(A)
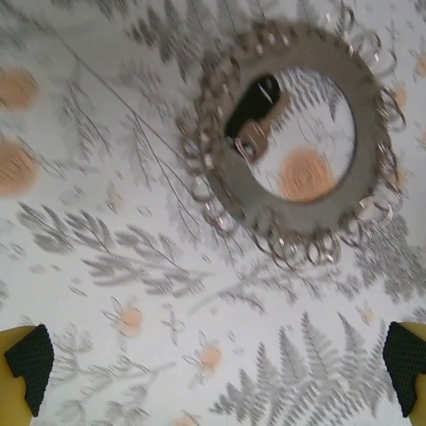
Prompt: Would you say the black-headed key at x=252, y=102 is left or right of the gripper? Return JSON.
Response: {"answer": "right"}

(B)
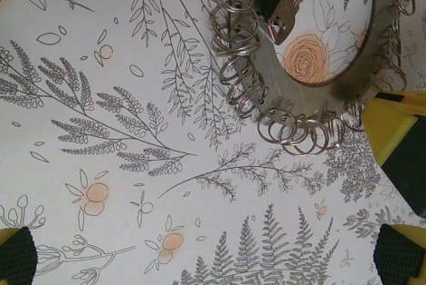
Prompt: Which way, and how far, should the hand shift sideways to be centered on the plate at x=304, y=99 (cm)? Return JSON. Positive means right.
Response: {"right_cm": 6}

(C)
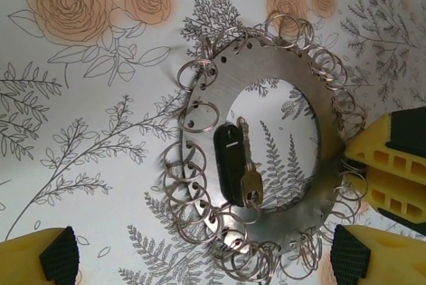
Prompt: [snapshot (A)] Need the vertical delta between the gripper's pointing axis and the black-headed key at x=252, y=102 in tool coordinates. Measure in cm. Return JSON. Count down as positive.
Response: {"down_cm": -4}

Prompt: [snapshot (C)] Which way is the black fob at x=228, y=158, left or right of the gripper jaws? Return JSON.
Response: {"answer": "right"}

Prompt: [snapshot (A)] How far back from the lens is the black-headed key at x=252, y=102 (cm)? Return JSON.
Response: {"answer_cm": 21}

